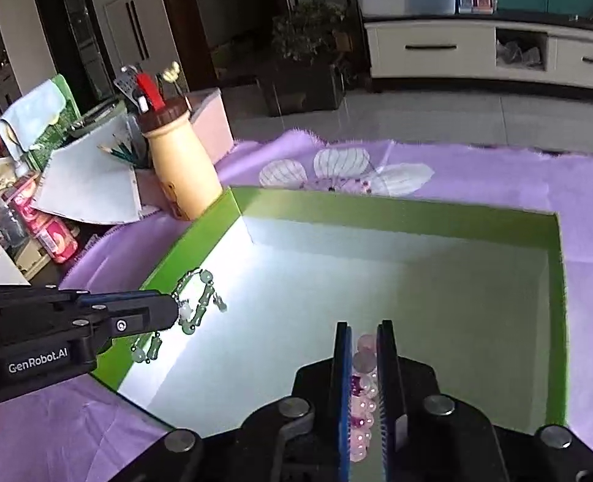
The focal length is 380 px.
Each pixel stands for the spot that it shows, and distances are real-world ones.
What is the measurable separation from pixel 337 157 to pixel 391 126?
1134 millimetres

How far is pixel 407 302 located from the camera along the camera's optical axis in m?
0.282

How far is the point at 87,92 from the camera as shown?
321.8 cm

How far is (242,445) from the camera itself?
0.066 metres

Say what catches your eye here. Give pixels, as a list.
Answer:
- pink bead bracelet [363,391]

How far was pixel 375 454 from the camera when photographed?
19.9 centimetres

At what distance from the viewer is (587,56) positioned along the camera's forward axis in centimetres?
115.3

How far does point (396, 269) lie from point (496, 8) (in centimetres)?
175.1

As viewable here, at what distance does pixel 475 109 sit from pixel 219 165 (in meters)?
1.356

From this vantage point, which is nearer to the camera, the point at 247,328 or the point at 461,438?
the point at 461,438

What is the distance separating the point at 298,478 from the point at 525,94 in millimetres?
1928

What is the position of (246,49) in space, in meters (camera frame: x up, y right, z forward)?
(1.738, -0.520, 3.136)

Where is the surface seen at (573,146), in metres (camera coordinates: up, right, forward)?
(0.369, 1.032, 1.112)

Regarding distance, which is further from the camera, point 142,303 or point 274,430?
point 142,303

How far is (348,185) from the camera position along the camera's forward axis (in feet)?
1.372

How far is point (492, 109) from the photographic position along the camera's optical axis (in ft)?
4.679

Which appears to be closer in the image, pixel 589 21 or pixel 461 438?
pixel 461 438

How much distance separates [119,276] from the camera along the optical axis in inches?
15.98
